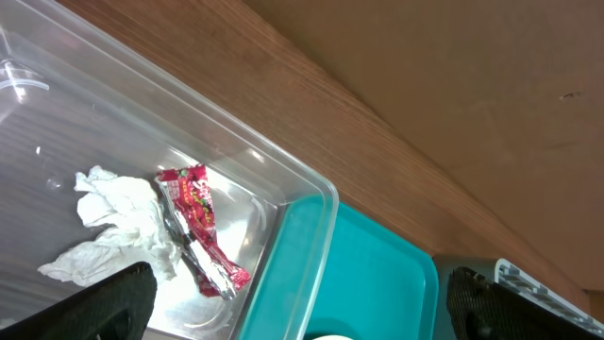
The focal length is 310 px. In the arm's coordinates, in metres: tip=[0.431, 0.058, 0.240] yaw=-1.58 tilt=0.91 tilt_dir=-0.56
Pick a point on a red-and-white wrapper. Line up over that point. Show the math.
Red-and-white wrapper: pixel (223, 277)
Going straight down, the gripper lands at: (161, 264)
Gap right in the picture ≈ 0.051 m
Gap up in the picture ≈ -0.011 m
Picture right, in the arm's axes = (cos(yaw), sin(yaw)) = (cos(-1.58), sin(-1.58)) = (-0.009, -1.000)
Picture up, in the arm's axes = (-sin(yaw), cos(yaw)) = (1.000, -0.009)
Move = gap right × picture right + gap up × picture up = 0.051 × (-0.009, -1.000) + (-0.011) × (1.000, -0.009) = (-0.011, -0.051) m
Target = tip + move = (0.431, 0.058) + (-0.011, -0.051) = (0.420, 0.007) m
Length of the move = √((-0.011)² + (-0.051)²) = 0.052 m
Already lined up (within 0.02 m)? 0.052 ≥ 0.02, so no
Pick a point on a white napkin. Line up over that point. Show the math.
White napkin: pixel (118, 203)
Going straight down, the gripper lands at: (161, 264)
Gap right in the picture ≈ -0.041 m
Gap up in the picture ≈ 0.052 m
Picture right, in the arm's axes = (cos(yaw), sin(yaw)) = (cos(-1.58), sin(-1.58)) = (-0.009, -1.000)
Picture up, in the arm's axes = (-sin(yaw), cos(yaw)) = (1.000, -0.009)
Move = gap right × picture right + gap up × picture up = -0.041 × (-0.009, -1.000) + 0.052 × (1.000, -0.009) = (0.052, 0.041) m
Target = tip + move = (0.431, 0.058) + (0.052, 0.041) = (0.483, 0.099) m
Length of the move = √(0.052² + 0.041²) = 0.066 m
Already lined up (within 0.02 m)? 0.066 ≥ 0.02, so no
